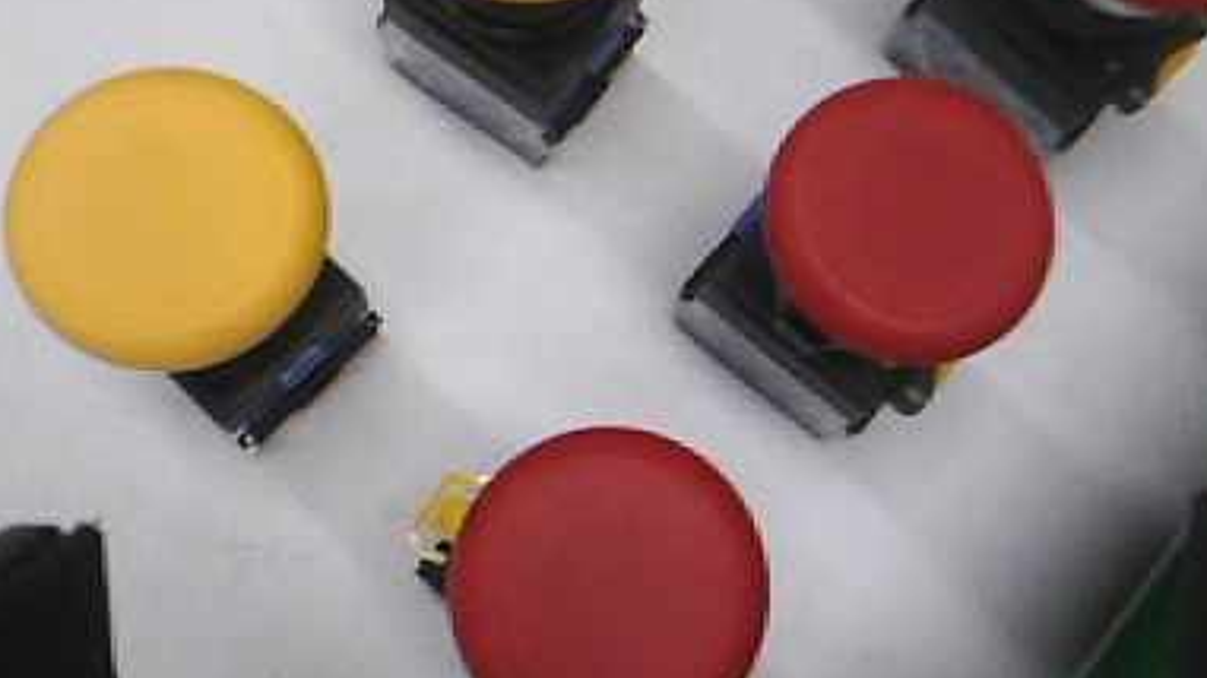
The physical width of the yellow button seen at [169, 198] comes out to 0.038 meters.
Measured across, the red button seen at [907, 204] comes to 0.038 meters.
